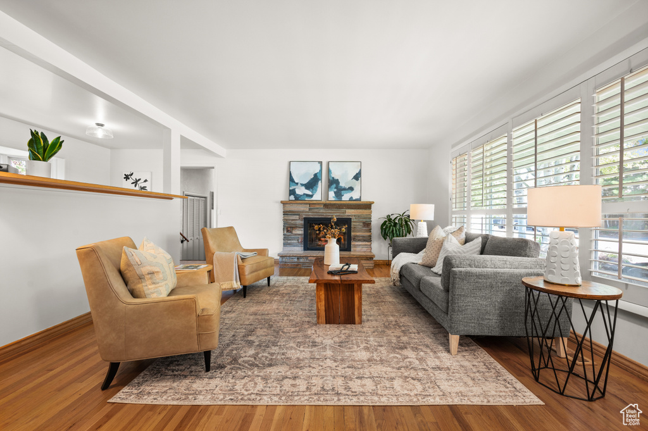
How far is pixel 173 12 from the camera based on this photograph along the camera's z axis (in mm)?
2119

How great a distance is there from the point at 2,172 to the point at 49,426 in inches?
66.9

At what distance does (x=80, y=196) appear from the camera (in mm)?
2705

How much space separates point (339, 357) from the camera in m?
2.10

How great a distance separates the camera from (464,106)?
3.92 meters

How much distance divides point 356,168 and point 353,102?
104 inches

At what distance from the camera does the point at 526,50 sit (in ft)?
8.43

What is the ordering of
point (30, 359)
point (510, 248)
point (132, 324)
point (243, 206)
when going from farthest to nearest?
point (243, 206) > point (510, 248) > point (30, 359) > point (132, 324)

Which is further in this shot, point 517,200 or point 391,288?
point 391,288

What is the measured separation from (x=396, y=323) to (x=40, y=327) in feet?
10.1

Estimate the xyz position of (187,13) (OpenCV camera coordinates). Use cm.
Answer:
(-102, -151, 213)

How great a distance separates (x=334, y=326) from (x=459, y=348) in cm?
107

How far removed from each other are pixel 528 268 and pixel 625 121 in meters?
1.26

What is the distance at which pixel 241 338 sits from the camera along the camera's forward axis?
241 cm

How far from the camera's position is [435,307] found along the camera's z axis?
2.49 metres

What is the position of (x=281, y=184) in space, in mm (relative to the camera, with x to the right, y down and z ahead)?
(-964, -710, 6508)

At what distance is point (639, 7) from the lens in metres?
1.99

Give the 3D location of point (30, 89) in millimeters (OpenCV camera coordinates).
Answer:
(-3678, -1579, 3562)

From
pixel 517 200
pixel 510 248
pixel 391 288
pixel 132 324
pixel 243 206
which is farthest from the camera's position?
pixel 243 206

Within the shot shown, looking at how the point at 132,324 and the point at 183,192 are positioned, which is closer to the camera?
the point at 132,324

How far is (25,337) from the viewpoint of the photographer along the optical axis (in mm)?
2234

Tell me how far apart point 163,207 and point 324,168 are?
3512 millimetres

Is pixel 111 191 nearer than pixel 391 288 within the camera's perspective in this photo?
Yes
